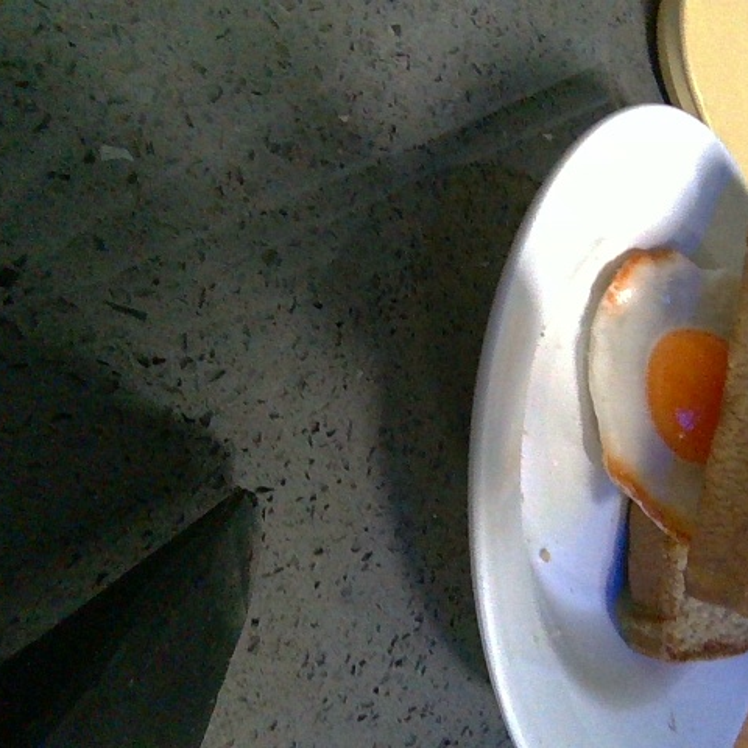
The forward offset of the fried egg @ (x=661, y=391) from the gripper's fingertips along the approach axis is 0.081 metres.
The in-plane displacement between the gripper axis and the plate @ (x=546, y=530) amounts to 0.018 metres to the right and 0.053 metres down.
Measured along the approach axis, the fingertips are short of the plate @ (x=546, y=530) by 0.052 metres.
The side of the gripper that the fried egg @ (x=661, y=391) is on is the right.
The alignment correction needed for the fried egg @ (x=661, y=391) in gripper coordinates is 0.054 metres to the right and 0.025 metres down.
